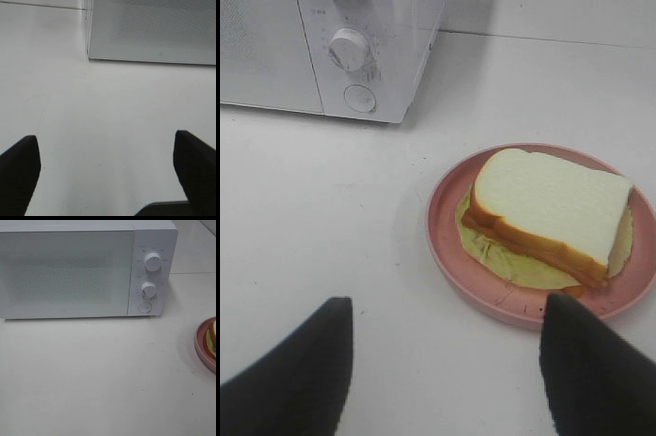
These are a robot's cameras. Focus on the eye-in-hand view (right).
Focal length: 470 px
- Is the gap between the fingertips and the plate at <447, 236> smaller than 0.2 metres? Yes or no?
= no
